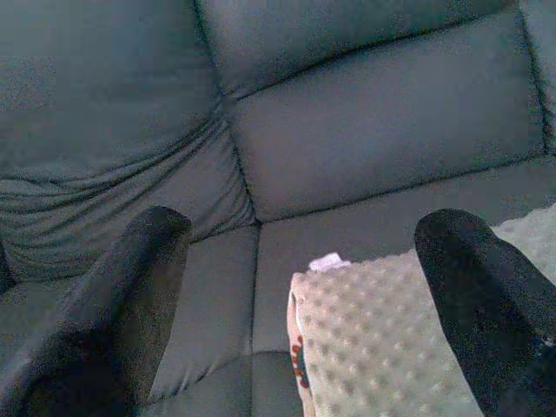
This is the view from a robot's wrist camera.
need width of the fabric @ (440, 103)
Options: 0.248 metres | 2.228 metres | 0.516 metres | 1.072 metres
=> 0.248 metres
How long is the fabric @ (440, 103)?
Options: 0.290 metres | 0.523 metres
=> 0.523 metres
